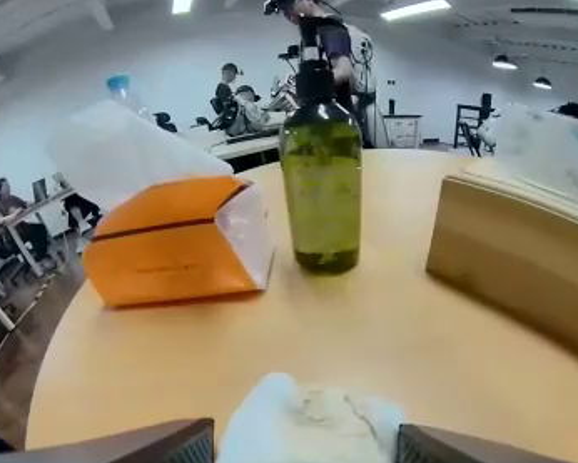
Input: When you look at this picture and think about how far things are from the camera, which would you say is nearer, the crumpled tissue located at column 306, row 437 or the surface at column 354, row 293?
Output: The crumpled tissue located at column 306, row 437.
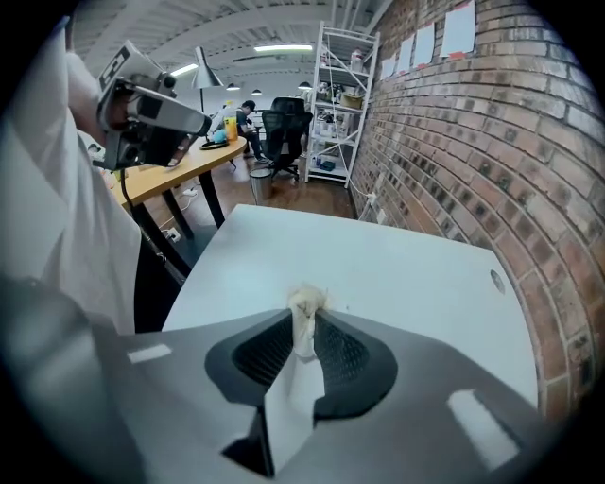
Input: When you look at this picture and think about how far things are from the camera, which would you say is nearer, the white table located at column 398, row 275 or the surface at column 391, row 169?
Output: The white table located at column 398, row 275.
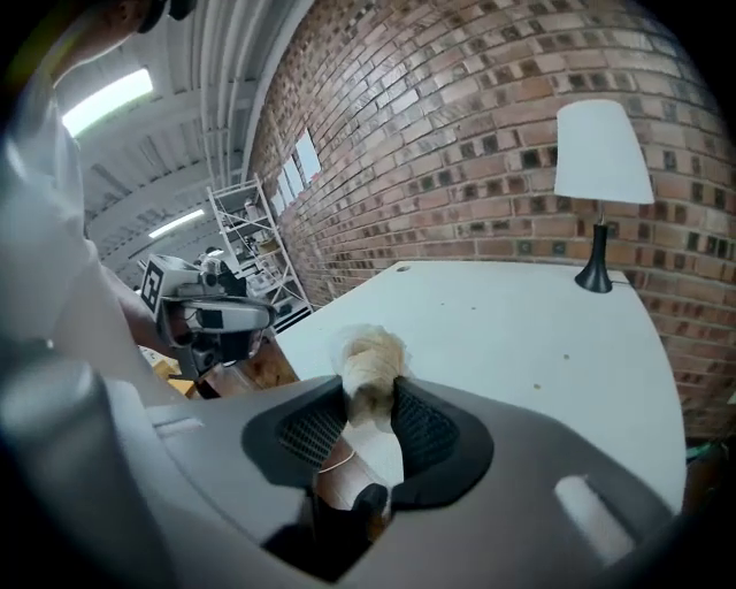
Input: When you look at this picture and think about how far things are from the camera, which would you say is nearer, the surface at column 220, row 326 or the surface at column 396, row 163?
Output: The surface at column 220, row 326.
